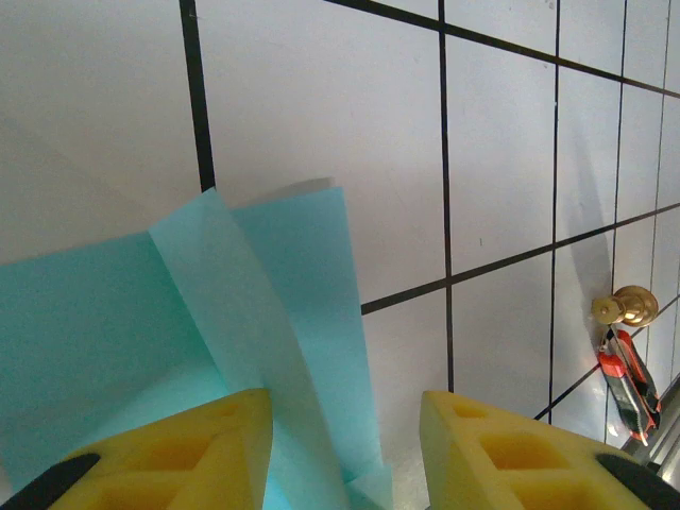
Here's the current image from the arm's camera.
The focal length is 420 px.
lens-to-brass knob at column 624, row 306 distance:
0.277 meters.
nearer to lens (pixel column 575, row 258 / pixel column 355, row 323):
Pixel column 355, row 323.
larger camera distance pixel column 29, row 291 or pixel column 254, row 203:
Pixel column 254, row 203.
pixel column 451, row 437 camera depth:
0.071 meters.
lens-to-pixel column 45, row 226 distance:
0.086 meters.
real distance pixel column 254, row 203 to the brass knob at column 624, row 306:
0.272 meters.
